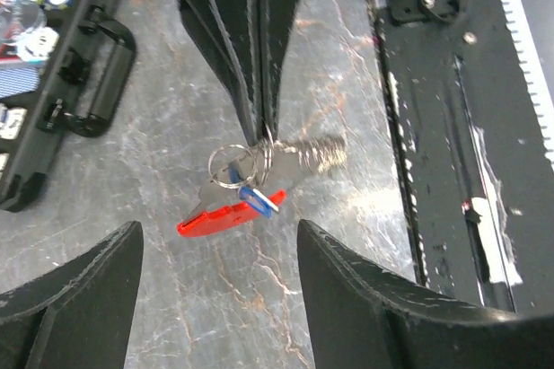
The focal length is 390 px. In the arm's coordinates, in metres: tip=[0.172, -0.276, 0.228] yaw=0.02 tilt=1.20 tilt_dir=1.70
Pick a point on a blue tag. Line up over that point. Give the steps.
Blue tag: at (259, 199)
Where the gripper would land: (285, 271)
Gap right in the image ≈ 0.009 m (as if seen from straight overhead; perspective puts the point's pixel left of the landing spot)
Gap up in the image ≈ 0.021 m
Image right, in the arm's axes = (cos(yaw), sin(yaw)) = (cos(0.02), sin(0.02)) = (1.000, 0.020)
Image up, in the arm's axes = (-sin(yaw), cos(yaw)) = (-0.020, 1.000)
Move = gap right × image right + gap up × image up = 0.009 × (1.000, 0.020) + 0.021 × (-0.020, 1.000) = (0.009, 0.021) m
New position = tip + move = (0.172, -0.276) + (0.009, 0.021) = (0.181, -0.255) m
Distance to move = √(0.009² + 0.021²) = 0.023 m
Lined up already (within 0.02 m)? 0.023 ≥ 0.02, so no
